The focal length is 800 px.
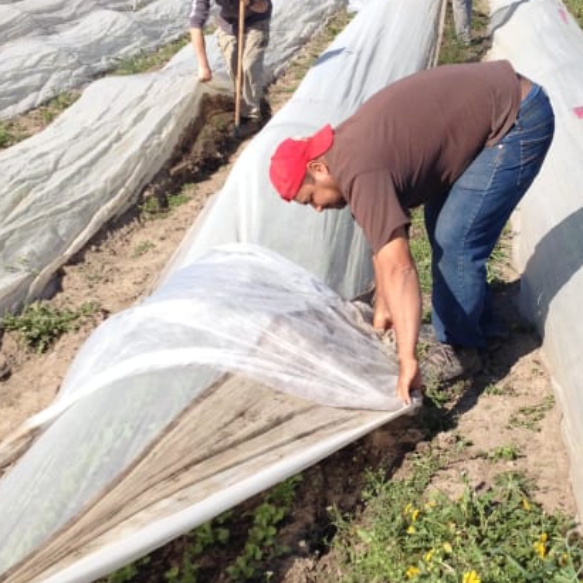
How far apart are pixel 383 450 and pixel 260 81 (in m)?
4.50

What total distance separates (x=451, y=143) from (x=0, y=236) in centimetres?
286

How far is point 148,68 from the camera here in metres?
9.10

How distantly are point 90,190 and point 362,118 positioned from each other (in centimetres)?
306

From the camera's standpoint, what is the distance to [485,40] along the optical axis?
8.76 m

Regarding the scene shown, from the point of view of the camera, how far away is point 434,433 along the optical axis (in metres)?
3.10

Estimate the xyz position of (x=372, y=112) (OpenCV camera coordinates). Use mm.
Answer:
(257, -570, 2495)

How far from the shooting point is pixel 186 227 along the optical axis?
17.4ft

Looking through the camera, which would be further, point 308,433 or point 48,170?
point 48,170

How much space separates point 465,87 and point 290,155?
2.44 feet

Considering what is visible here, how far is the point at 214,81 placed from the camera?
6.39 meters

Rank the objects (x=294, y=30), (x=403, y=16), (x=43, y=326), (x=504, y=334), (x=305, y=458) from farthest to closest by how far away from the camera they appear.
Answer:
(x=294, y=30) → (x=403, y=16) → (x=43, y=326) → (x=504, y=334) → (x=305, y=458)

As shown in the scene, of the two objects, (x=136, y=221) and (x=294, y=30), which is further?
(x=294, y=30)

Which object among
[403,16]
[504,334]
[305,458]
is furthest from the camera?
[403,16]

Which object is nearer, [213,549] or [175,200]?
[213,549]

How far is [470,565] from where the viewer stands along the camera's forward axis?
2.38 metres

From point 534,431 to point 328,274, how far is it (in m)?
1.20

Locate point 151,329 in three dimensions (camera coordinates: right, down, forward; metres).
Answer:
(-0.45, 0.12, 2.65)

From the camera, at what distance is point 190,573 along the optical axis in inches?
102

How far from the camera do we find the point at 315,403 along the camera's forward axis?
8.31 feet

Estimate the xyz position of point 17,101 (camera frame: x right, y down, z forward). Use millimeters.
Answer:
(-2613, -1834, 7816)

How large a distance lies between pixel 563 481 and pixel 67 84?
705cm

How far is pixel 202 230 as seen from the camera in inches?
158
